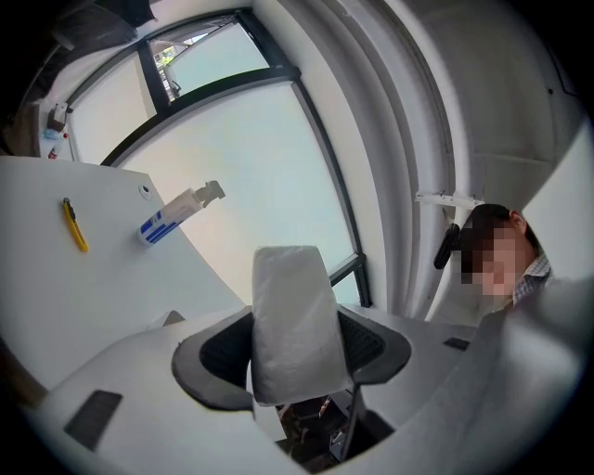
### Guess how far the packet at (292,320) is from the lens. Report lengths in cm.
I'd estimate 9.6 centimetres.

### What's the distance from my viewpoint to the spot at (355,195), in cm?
Looks like 98.0 centimetres.

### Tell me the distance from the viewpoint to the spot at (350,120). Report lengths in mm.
Depth: 618 millimetres.

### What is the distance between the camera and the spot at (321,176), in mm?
I'd estimate 982 millimetres.

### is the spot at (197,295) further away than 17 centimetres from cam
yes

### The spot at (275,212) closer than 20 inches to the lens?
no

